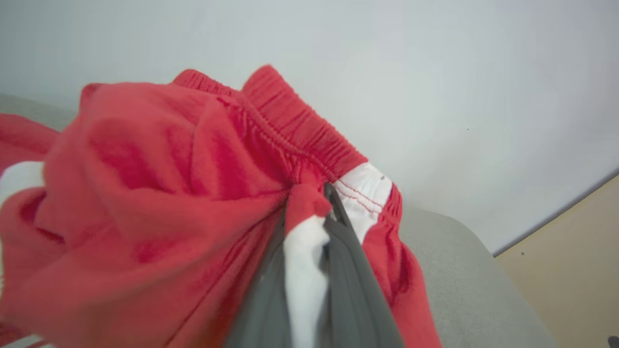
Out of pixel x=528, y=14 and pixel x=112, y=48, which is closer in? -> pixel x=112, y=48
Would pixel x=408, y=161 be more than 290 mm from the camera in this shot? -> yes
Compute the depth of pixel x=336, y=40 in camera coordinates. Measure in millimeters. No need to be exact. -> 445 mm
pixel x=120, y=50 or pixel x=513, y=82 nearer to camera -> pixel x=120, y=50
